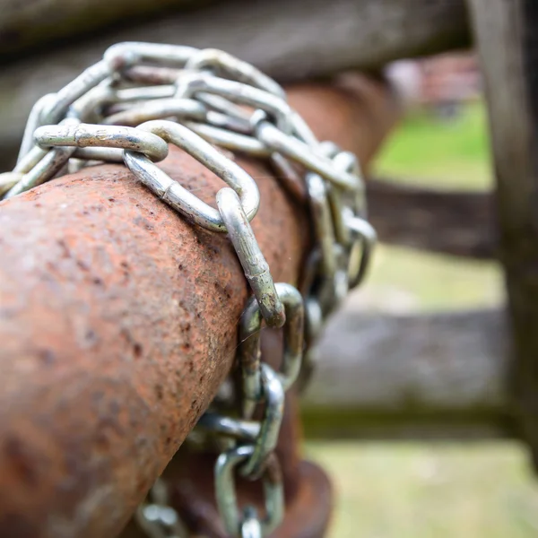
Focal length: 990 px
Operator: What distance is the blurred wooden plank at column 410, row 376 from the camera at?
Robot: Around 120cm
Operator: Measured side to side, is the blurred wooden plank at column 410, row 376 larger than 32cm?
Robot: No
